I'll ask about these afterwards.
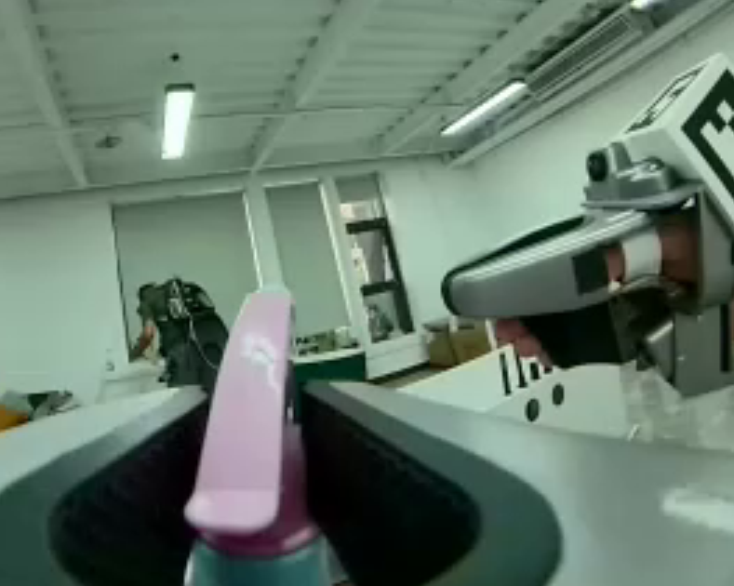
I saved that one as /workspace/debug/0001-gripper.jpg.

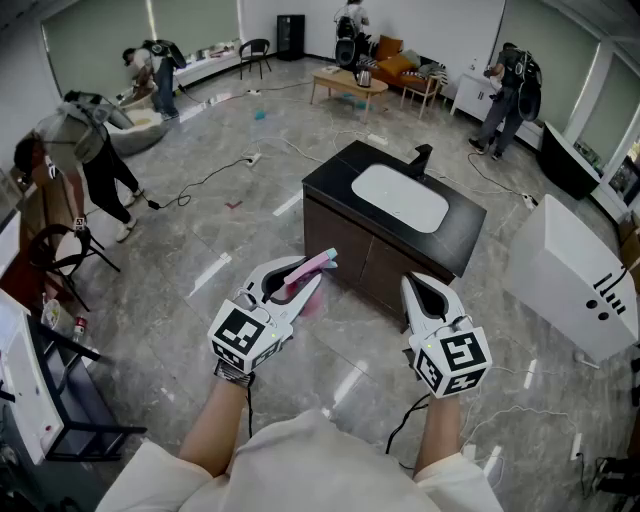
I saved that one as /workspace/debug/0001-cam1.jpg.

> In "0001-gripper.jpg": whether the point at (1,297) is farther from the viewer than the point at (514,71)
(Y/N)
N
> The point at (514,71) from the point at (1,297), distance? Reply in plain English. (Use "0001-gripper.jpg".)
I get 597 centimetres.
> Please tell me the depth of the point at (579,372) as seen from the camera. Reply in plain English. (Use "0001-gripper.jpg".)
It's roughly 234 centimetres from the lens.
